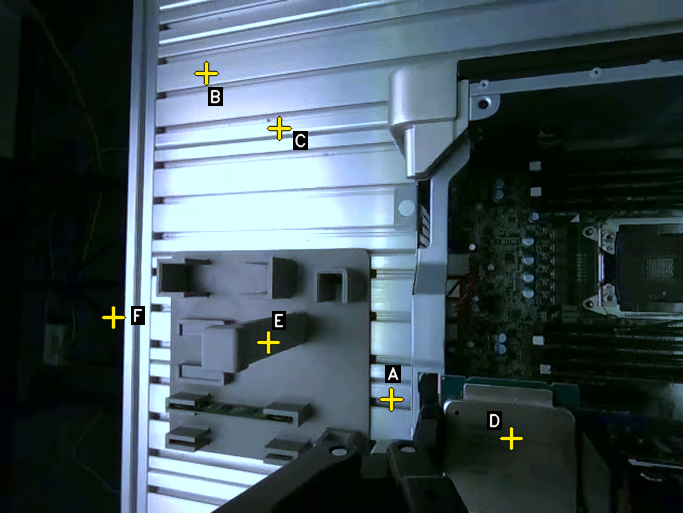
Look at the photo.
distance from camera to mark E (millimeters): 302
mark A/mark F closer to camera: mark A
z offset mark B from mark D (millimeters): 309
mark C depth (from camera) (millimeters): 397
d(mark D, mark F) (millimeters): 1599
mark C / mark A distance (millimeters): 263
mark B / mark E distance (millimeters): 290
